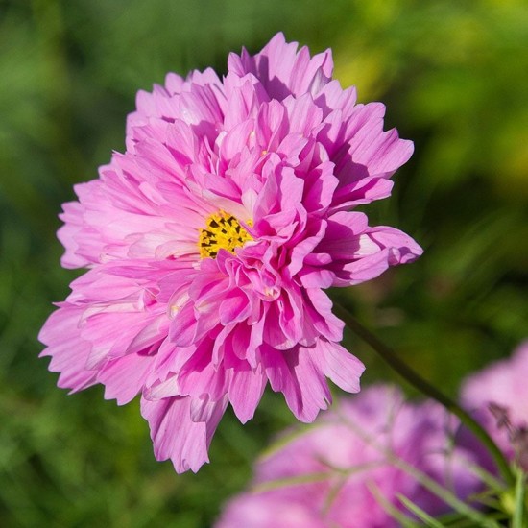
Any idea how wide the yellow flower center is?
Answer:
roughly 1.0 centimeters
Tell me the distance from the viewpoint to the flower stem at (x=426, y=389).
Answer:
Close to 19.8 centimeters.
